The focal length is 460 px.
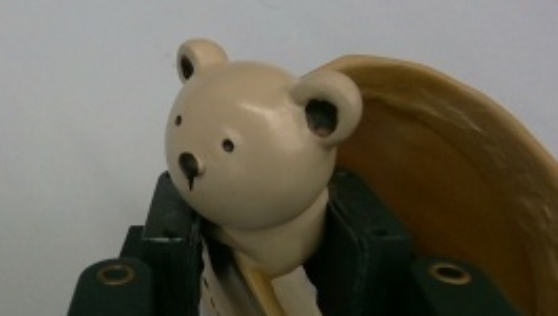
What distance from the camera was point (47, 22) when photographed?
18.9 centimetres

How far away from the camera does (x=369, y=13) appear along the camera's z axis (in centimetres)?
22.0

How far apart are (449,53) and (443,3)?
1.19 inches

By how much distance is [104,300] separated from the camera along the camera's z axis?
60 mm

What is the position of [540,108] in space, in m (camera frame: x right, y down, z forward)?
(0.110, -0.021, 0.211)

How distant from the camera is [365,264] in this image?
0.07 m

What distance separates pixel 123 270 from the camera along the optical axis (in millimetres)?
67

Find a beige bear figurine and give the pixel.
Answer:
[255, 144]

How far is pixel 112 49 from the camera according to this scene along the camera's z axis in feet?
0.62

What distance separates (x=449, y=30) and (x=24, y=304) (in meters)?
0.21

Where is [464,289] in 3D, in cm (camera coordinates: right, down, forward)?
(2.6, 1.9, 6.8)

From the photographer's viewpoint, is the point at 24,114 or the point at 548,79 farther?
the point at 548,79

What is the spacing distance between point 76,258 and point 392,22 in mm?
170

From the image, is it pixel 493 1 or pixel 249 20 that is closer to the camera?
pixel 249 20

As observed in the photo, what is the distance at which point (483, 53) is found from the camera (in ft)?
0.72

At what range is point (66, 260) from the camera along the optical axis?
5.77 inches

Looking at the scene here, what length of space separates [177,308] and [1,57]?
0.521 ft

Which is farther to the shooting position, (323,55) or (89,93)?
(323,55)
